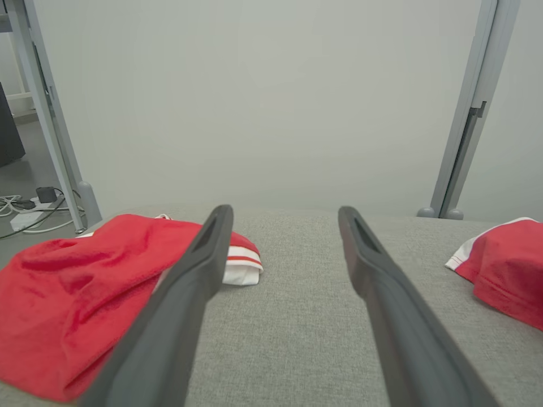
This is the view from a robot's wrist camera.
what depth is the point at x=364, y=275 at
2.9 inches
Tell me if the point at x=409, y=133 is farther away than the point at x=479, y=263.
yes
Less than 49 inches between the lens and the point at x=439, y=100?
yes
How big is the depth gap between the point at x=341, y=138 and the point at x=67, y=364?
17.3 inches
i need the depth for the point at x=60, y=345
8.1 inches
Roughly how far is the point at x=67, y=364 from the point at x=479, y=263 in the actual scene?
13.9 inches
